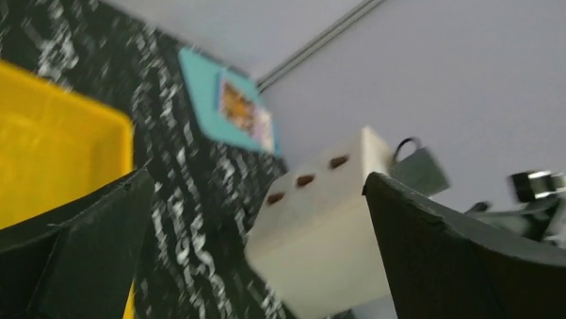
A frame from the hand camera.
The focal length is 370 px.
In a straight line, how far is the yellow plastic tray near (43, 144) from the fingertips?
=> Distance is 40.7 cm.
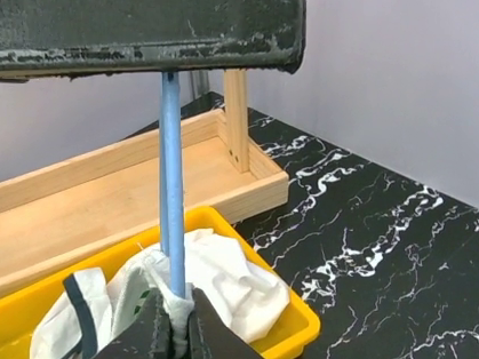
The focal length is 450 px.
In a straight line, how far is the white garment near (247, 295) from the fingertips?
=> Distance is 35.9 cm.
